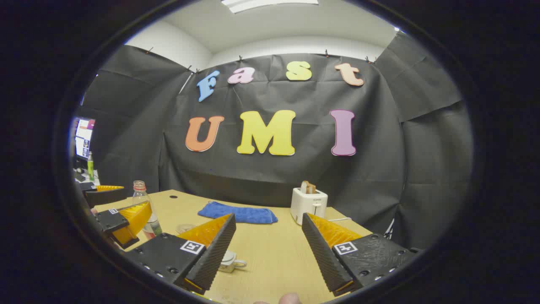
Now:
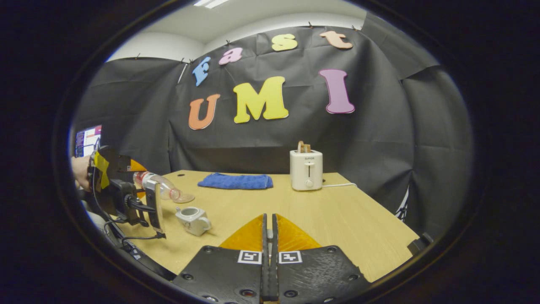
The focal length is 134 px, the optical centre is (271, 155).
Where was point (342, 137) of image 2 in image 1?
[341, 176]
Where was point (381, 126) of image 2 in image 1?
[376, 167]
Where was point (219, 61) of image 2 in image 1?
[228, 79]
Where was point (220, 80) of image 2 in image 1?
[226, 101]
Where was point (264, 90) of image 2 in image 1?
[273, 123]
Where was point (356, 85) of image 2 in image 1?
[360, 126]
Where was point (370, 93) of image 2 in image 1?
[371, 135]
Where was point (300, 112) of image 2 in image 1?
[306, 152]
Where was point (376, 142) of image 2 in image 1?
[370, 181]
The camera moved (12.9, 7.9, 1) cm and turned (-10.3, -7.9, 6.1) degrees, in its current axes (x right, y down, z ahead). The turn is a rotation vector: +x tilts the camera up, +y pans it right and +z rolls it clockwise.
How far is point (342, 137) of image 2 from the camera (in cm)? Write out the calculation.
Match in image 1: (341, 176)
Lens distortion: too large to triangulate
Estimated depth ≈ 63.6 cm
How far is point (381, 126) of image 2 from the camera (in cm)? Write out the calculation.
Match in image 1: (376, 167)
Lens distortion: too large to triangulate
Estimated depth ≈ 52.4 cm
